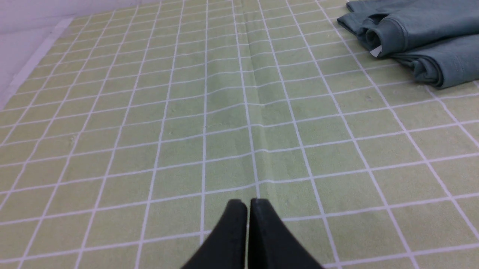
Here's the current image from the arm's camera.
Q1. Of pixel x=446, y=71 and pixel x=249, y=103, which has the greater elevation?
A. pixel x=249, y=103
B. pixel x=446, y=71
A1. B

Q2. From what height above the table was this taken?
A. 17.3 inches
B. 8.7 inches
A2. B

